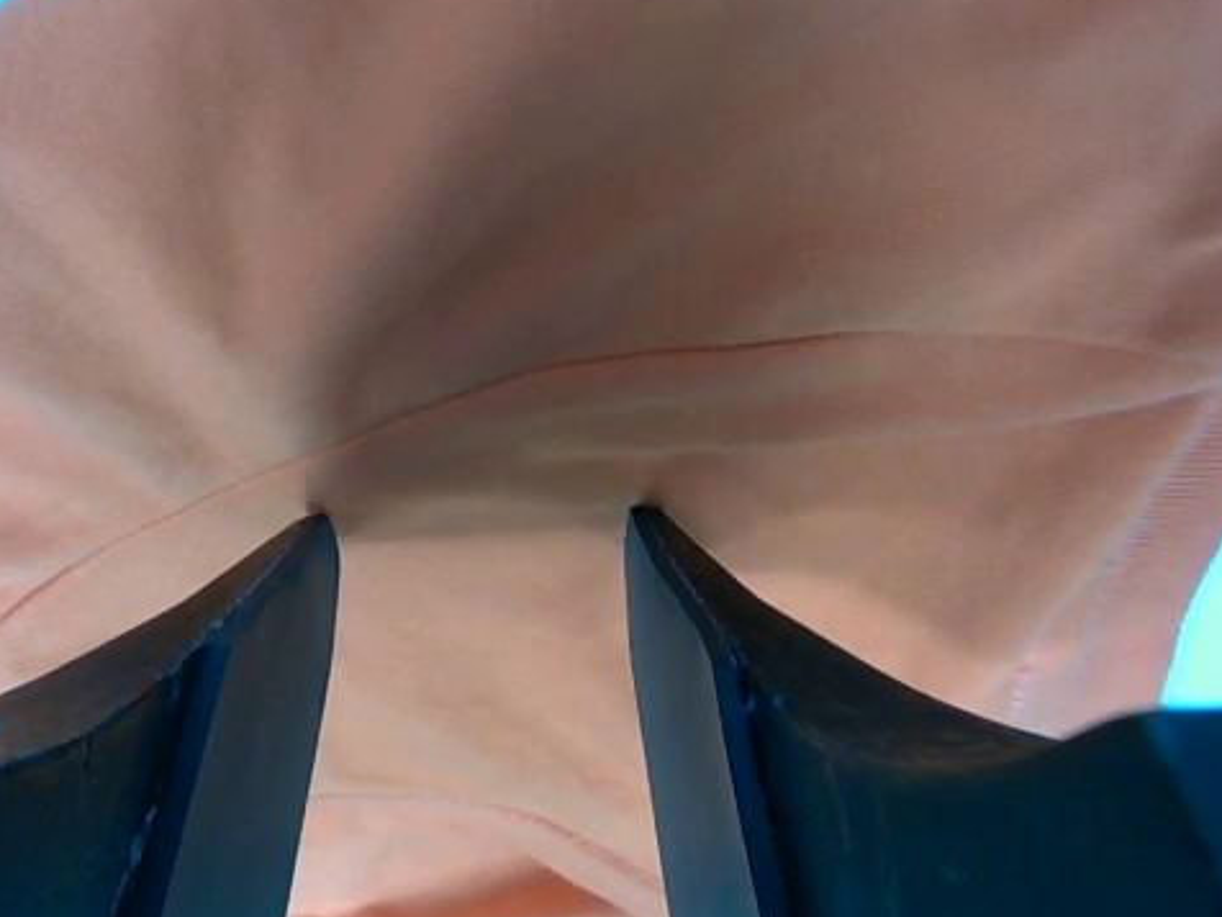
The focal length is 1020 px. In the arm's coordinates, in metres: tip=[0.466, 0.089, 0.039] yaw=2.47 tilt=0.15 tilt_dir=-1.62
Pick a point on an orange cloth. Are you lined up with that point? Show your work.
Orange cloth: pixel (815, 168)
Where the gripper would land: (481, 524)
Error right in the image: about 0.038 m
Error up in the image: about 0.060 m
Image right, in the arm's axes = (cos(yaw), sin(yaw)) = (cos(2.47), sin(2.47)) = (-0.783, 0.622)
Image up, in the arm's axes = (-sin(yaw), cos(yaw)) = (-0.622, -0.783)
Move = error right * image right + error up * image up = 0.038 * (-0.783, 0.622) + 0.060 * (-0.622, -0.783) = (-0.067, -0.023) m
Goal = tip + move = (0.466, 0.089) + (-0.067, -0.023) = (0.399, 0.066) m
Distance to move = sqrt((-0.067)^2 + (-0.023)^2) = 0.071 m
Lined up (within 0.02 m)? 0.071 >= 0.02, so no
